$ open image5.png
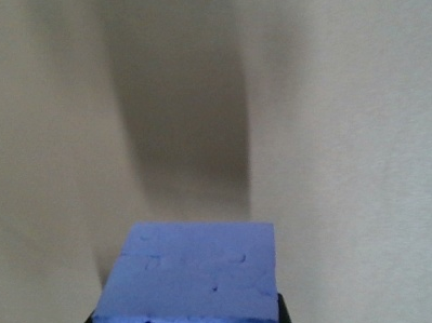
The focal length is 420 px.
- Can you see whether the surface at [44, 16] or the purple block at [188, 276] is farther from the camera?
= surface at [44, 16]
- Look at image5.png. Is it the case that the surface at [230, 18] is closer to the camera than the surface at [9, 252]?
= yes
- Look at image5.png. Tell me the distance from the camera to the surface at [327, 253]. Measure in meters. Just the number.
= 0.244
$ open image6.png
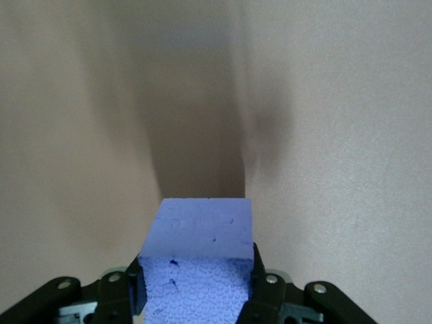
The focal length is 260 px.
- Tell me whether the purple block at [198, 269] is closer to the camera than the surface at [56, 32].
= yes
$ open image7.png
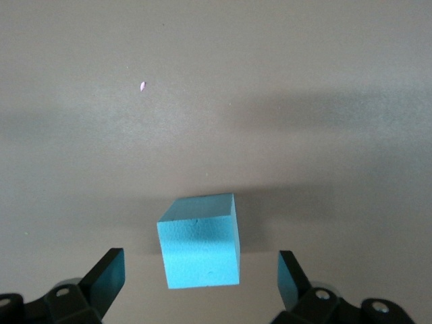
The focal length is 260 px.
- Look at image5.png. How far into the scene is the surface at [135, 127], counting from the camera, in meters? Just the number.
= 0.243
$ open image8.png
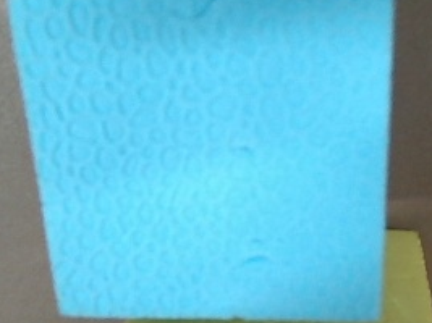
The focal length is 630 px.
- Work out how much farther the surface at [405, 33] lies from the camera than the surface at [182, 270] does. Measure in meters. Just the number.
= 0.037
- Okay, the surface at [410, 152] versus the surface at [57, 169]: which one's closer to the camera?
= surface at [57, 169]
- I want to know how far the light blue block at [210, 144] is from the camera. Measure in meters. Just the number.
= 0.105
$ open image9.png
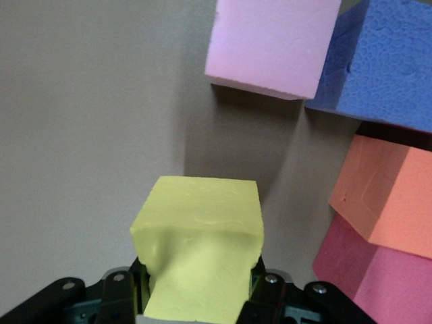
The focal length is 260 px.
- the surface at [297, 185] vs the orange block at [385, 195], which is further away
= surface at [297, 185]
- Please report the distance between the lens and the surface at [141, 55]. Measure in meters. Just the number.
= 0.190
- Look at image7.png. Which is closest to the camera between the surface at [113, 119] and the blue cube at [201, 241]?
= blue cube at [201, 241]
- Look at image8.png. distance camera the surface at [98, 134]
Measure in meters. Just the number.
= 0.108
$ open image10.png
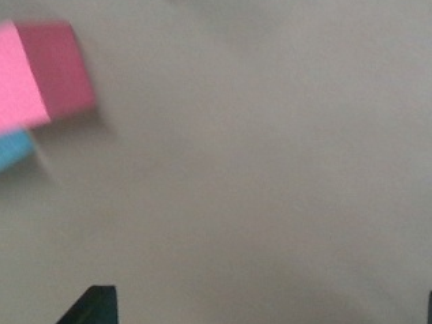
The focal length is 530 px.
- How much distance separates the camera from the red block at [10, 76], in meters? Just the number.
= 0.342
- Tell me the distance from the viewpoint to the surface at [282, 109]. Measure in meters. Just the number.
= 0.364
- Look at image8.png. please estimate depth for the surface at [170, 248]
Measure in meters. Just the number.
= 0.112
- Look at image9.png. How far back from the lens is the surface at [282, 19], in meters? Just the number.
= 0.130
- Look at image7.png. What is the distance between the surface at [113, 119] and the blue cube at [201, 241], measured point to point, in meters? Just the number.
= 0.145
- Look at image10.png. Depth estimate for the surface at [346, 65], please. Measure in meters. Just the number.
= 0.343
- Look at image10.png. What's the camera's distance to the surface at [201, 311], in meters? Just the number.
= 0.430
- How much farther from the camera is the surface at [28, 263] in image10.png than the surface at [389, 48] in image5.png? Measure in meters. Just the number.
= 0.256
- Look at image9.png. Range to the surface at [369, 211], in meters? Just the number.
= 0.159
